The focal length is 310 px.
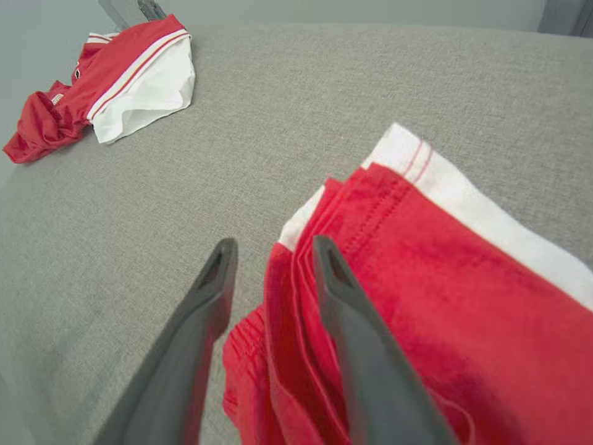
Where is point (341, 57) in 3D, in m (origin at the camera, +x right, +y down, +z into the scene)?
(0.039, -0.146, 0.272)

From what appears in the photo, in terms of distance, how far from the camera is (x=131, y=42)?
340mm

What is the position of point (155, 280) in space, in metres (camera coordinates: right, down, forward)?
(-0.106, 0.044, 0.218)

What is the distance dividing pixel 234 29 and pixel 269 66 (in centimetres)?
11.1

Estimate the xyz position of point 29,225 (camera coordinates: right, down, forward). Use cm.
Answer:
(-30.8, 0.4, 31.4)

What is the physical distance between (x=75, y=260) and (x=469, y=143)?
1.078ft

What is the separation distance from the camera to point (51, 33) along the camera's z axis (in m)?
0.67

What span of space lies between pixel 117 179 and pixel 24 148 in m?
0.24

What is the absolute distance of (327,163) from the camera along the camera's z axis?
8.53 inches

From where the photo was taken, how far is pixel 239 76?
0.982 feet

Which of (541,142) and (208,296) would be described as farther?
(541,142)

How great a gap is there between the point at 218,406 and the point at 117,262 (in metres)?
0.15

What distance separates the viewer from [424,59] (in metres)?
0.24

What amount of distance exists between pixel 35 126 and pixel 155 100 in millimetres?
159

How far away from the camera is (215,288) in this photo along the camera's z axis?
83 millimetres

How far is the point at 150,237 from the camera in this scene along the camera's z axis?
0.779 feet

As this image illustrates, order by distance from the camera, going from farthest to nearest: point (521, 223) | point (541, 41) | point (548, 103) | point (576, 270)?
point (541, 41) → point (548, 103) → point (521, 223) → point (576, 270)

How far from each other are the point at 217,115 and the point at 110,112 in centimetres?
13.7

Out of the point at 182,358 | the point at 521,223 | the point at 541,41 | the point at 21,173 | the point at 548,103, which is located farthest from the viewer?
the point at 21,173

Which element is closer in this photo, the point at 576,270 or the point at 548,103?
the point at 576,270

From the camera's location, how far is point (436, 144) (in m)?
0.20

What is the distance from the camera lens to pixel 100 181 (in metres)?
0.29
